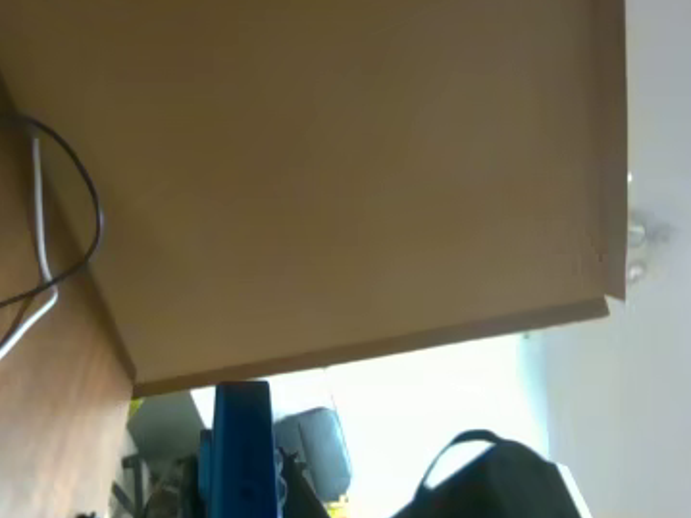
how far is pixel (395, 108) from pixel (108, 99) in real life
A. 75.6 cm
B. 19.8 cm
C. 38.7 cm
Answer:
C. 38.7 cm
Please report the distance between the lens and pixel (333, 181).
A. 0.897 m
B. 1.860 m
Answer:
A. 0.897 m
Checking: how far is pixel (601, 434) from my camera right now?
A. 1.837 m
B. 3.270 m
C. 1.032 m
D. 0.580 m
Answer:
B. 3.270 m
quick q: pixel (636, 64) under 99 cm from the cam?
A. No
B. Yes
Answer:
A. No
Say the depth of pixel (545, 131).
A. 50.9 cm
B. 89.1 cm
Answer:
B. 89.1 cm
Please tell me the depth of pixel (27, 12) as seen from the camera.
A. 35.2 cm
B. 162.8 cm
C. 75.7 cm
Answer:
C. 75.7 cm
